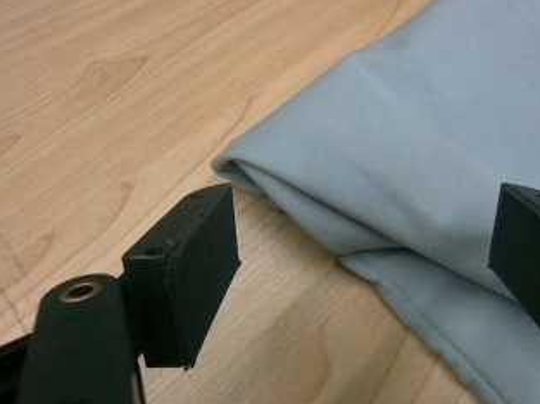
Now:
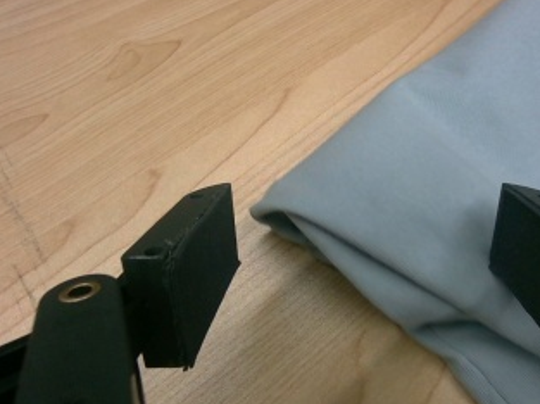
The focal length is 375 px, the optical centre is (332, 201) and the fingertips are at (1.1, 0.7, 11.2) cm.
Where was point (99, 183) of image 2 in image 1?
[73, 198]
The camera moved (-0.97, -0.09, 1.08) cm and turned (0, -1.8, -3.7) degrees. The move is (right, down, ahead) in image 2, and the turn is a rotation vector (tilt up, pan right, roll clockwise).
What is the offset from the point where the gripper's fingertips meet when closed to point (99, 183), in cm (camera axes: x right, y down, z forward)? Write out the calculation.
Same point in image 1: (73, 198)
Lens distortion: small
With the camera's turn undone = (73, 198) rotated by (0, 1.8, 3.7) degrees = (91, 182)
Shift in x = 91 − 99 = -8 px, too small to triangulate
Estimated depth ≈ 14.0 cm
Right of the camera = (x − centre x) × depth / focal length = (99 − 332) × 14.0 / 375 = -8.7 cm
Down from the camera = (y − centre y) × depth / focal length = (183 − 201) × 14.0 / 375 = -0.7 cm
From the fingertips = (right, down, depth) − fingertips = (-8.7, -0.7, 14.0) − (1.1, 0.7, 11.2) = (-9.8, -1.4, 2.8) cm
Between the fingers? no
